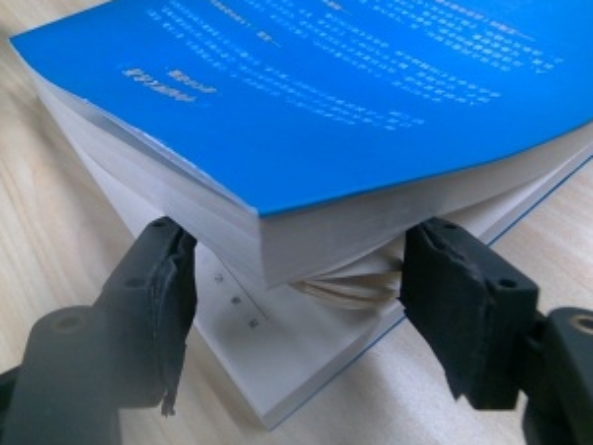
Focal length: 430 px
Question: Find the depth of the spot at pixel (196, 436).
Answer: About 115 mm from the camera.

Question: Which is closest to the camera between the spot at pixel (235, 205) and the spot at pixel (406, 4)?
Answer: Going with the spot at pixel (235, 205).

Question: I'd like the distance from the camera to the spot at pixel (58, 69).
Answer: Looks like 127 mm.

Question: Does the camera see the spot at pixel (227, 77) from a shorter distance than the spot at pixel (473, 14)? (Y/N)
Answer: Y.

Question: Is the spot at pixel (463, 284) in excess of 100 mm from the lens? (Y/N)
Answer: N.

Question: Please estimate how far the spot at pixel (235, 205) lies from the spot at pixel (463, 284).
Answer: Estimated: 42 mm.

